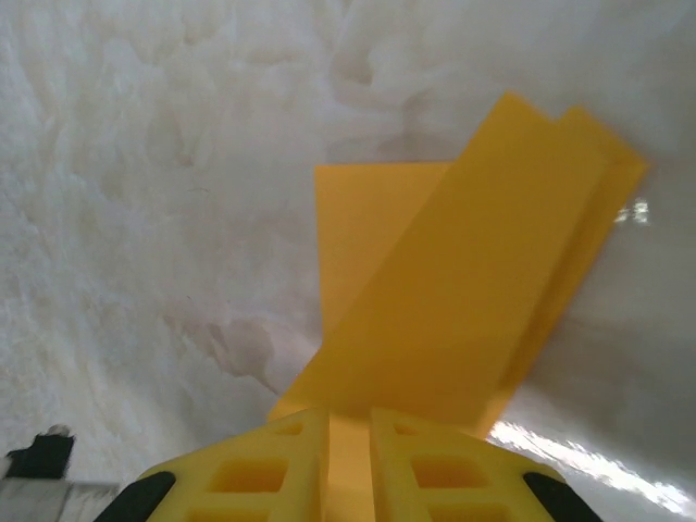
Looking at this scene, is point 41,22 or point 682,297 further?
point 41,22

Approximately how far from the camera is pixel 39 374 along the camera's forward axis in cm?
33.4

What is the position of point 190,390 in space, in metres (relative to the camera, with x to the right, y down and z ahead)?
(-0.072, 0.057, 0.195)

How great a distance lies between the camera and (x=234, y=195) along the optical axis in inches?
6.01

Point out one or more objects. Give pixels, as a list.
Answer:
- paper plane [435, 295]

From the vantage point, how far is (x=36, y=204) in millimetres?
277

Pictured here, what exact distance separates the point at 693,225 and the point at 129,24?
205mm

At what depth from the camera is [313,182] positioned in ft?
0.425

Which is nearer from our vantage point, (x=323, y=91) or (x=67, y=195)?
(x=323, y=91)

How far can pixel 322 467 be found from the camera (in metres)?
0.079

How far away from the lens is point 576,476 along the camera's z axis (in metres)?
0.097

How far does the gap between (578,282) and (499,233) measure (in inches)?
0.75

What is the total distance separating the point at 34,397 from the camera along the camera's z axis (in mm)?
356

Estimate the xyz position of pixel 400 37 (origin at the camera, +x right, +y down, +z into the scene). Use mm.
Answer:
(13, -56, 105)

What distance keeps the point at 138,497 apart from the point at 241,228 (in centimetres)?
10.6

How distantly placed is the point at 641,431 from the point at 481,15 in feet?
0.311

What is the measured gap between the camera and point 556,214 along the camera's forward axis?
3.45 inches

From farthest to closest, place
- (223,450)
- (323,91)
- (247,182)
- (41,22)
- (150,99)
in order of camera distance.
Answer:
1. (41,22)
2. (150,99)
3. (247,182)
4. (323,91)
5. (223,450)
